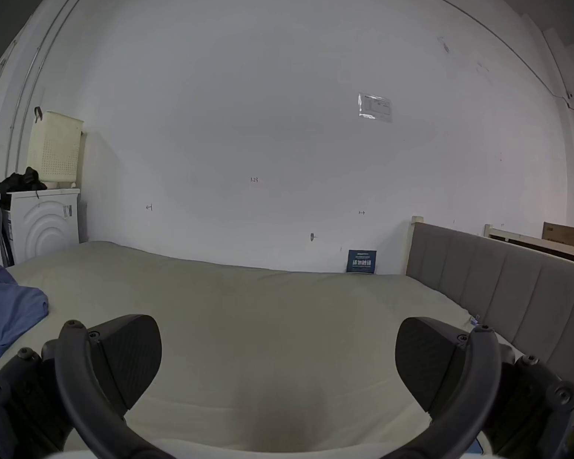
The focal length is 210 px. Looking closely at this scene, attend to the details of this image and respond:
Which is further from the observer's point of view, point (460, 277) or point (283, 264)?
point (283, 264)

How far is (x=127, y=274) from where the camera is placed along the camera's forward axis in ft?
2.419

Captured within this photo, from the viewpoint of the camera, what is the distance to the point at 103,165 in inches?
40.21

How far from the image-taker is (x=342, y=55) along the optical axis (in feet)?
3.188

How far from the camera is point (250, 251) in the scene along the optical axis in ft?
3.756

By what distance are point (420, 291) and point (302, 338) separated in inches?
24.38

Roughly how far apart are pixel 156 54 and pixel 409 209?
195.8cm

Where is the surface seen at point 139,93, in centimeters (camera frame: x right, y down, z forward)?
(-96.0, -86.8, 95.2)

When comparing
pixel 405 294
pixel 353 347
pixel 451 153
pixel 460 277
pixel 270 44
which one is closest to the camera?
pixel 353 347

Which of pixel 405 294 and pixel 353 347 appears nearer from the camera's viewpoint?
pixel 353 347

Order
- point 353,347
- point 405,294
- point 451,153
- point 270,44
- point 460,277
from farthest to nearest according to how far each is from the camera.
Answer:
point 451,153 → point 270,44 → point 405,294 → point 460,277 → point 353,347

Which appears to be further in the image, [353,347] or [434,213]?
[434,213]

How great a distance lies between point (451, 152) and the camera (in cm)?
109.4

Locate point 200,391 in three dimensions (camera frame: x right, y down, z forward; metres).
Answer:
(-0.166, 0.324, 0.316)

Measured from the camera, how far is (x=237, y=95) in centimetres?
100.0

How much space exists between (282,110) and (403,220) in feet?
3.115

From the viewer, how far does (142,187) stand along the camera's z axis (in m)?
1.062

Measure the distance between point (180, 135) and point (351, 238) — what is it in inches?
45.04

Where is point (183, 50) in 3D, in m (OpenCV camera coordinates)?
(-0.665, -1.147, 0.915)

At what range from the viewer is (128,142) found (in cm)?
100.8

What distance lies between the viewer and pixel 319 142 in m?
1.066

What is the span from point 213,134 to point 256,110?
27.1 centimetres

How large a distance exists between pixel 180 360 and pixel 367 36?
6.081ft
